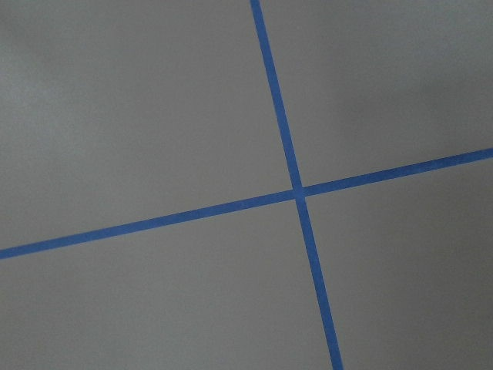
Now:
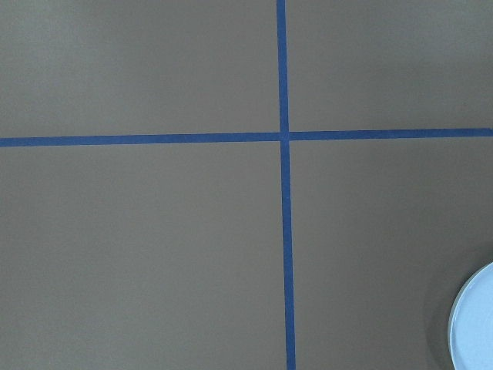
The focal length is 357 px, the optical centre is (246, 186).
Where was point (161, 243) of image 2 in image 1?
[185, 337]
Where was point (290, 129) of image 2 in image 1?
[304, 185]
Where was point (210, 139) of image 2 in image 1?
[218, 212]
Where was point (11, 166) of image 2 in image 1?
[12, 279]
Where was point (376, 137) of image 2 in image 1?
[401, 175]
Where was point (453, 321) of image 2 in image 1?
out of view
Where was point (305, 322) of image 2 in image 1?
out of view
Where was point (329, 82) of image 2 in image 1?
[336, 124]
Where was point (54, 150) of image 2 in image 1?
[54, 254]
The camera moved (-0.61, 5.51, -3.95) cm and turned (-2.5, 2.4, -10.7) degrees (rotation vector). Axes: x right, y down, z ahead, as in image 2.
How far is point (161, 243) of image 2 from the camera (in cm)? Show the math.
Match in image 1: (185, 337)
Lens distortion: small
With the camera's turn undone = (185, 337) rotated by (2.5, -2.4, 10.7) degrees = (145, 305)
Shift in y = 305 - 243 = 62 px
Pixels from centre = 305 - 186 = 119 px
Depth = (focal length · move down - pixels from centre · move ahead) / shift = (357 · 5.51 - 119 · (-3.95)) / 62 = (1967.07 - (-470.05)) / 62 = 2437.12 / 62 = 39.3 cm
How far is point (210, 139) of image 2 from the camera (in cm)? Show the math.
Match in image 1: (218, 212)
Lens distortion: small
With the camera's turn undone = (218, 212) rotated by (2.5, -2.4, 10.7) degrees = (200, 189)
Shift in y = 189 - 139 = 50 px
Pixels from centre = 189 - 186 = 3 px
Depth = (focal length · move down - pixels from centre · move ahead) / shift = (357 · 5.51 - 3 · (-3.95)) / 50 = (1967.07 - (-11.85)) / 50 = 1978.92 / 50 = 39.6 cm
